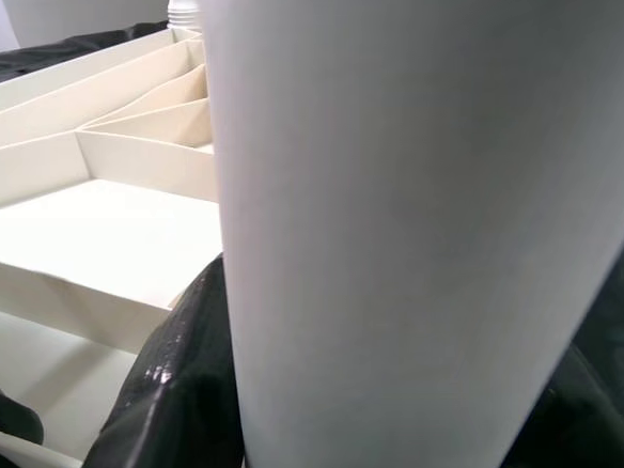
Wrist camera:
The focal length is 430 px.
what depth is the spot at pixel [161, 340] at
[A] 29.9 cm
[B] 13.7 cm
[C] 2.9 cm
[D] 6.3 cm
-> D
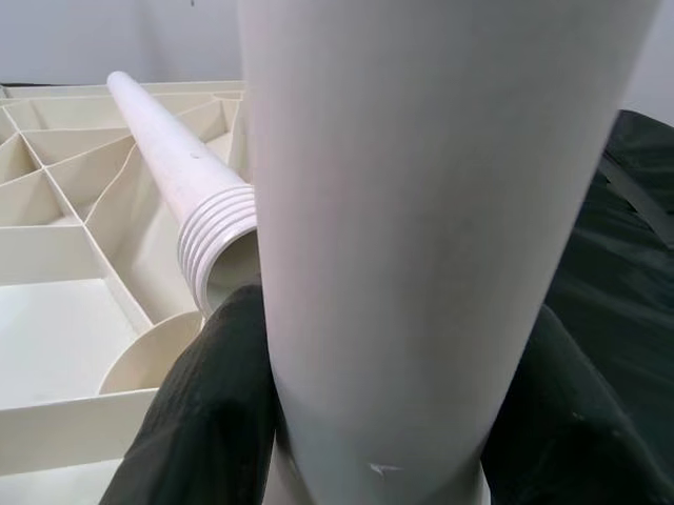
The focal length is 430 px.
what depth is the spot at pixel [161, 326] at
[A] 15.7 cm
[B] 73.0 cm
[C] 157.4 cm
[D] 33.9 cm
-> A
